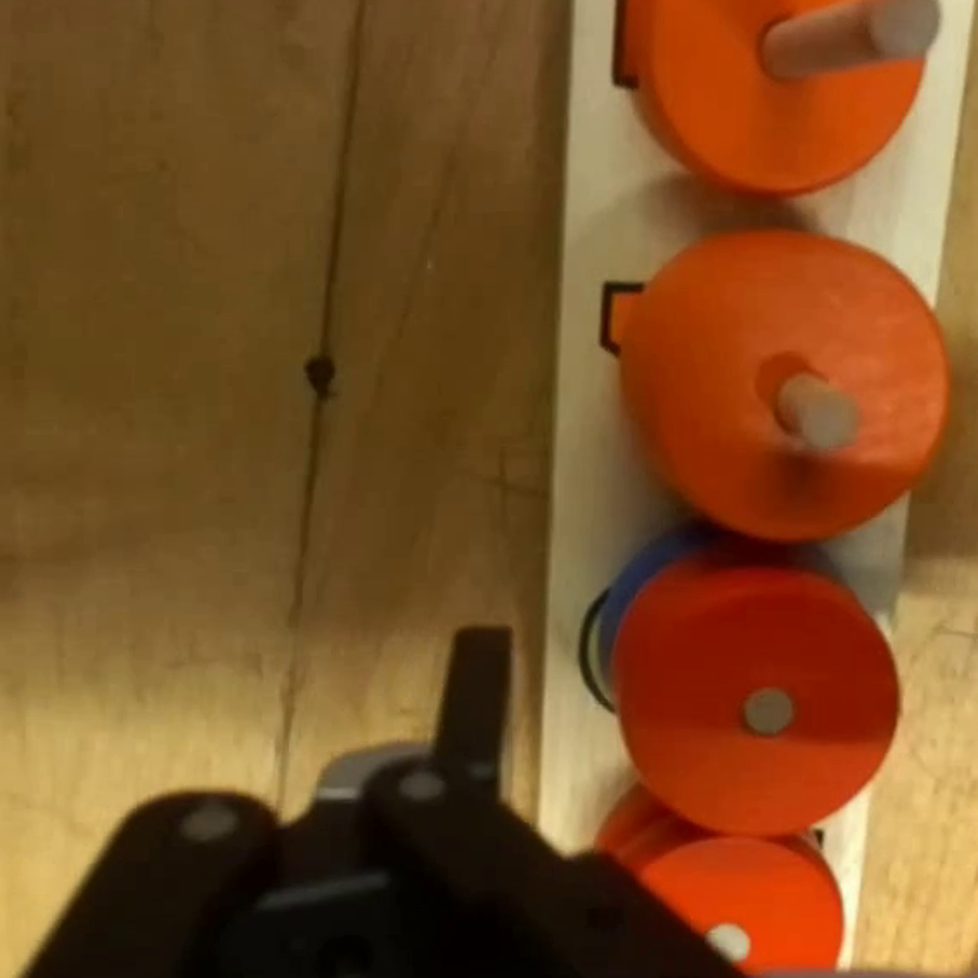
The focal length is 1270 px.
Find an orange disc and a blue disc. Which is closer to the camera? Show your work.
Orange disc: pixel (743, 648), depth ≈ 15.9 cm
Blue disc: pixel (634, 580), depth ≈ 18.0 cm
Depths: 15.9 < 18.0
Closer: orange disc
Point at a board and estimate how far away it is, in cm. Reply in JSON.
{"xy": [587, 502], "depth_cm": 18.7}
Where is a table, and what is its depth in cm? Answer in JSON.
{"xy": [16, 243], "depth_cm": 17.7}
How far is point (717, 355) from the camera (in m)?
0.151
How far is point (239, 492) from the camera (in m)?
0.191
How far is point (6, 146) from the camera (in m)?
0.173
